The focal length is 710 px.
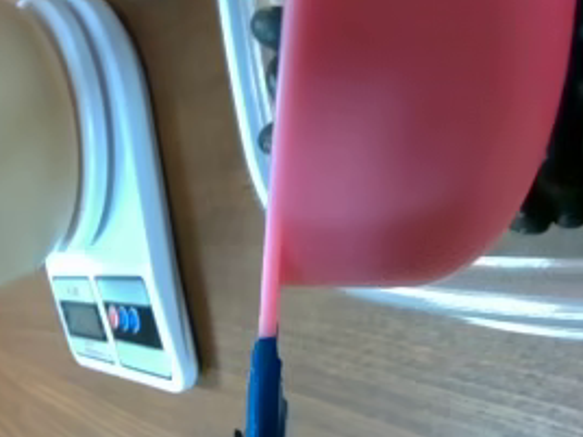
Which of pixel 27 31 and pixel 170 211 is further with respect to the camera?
pixel 170 211

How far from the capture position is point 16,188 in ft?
1.006

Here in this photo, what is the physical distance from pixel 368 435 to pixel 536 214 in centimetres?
15.7

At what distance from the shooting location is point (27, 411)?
0.651 metres

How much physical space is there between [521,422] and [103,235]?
0.778ft

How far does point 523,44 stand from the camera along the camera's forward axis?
0.089 meters

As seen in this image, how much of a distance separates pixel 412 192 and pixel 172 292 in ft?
0.877

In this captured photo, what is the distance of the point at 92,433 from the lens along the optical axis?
51.0 centimetres

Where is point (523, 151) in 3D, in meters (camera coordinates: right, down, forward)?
(0.030, -0.009, 0.093)

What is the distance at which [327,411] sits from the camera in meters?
0.283

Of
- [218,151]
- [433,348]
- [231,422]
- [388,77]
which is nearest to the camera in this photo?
[388,77]

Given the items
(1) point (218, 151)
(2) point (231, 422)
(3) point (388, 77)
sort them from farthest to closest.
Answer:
(2) point (231, 422) > (1) point (218, 151) > (3) point (388, 77)

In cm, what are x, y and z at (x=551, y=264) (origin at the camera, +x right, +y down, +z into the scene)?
(4.3, 0.8, 11.8)

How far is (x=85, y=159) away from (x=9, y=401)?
1.479ft

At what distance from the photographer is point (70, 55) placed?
0.333m

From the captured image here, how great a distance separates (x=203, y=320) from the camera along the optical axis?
13.80 inches

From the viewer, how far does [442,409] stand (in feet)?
0.765

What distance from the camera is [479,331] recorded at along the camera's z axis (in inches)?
8.53

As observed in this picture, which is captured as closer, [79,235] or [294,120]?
[294,120]

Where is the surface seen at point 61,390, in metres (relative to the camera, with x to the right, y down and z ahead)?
(-0.183, 0.137, 0.555)

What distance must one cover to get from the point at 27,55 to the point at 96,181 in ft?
0.217

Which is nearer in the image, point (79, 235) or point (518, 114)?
point (518, 114)

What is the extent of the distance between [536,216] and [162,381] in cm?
26.8
